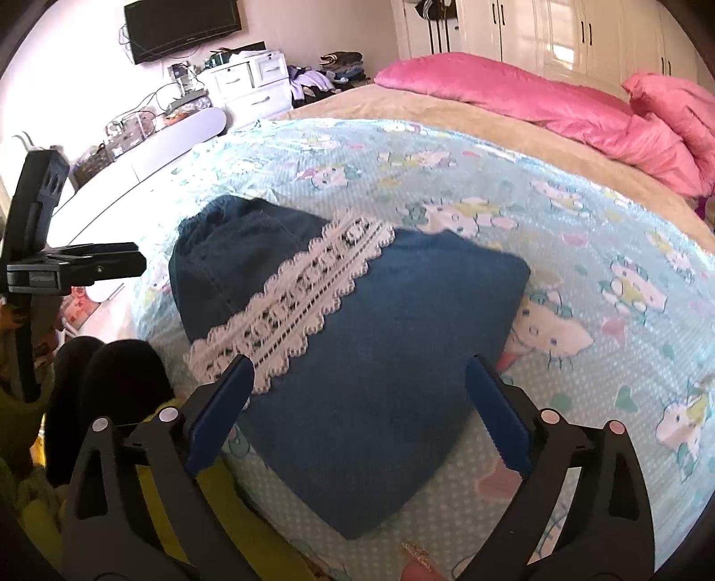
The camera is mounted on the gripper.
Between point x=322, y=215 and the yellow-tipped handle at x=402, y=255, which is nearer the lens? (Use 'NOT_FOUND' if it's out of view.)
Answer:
NOT_FOUND
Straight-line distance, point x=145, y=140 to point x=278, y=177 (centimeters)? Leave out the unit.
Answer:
128.4
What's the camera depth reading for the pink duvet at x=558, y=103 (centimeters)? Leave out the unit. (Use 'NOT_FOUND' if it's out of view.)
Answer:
50.7
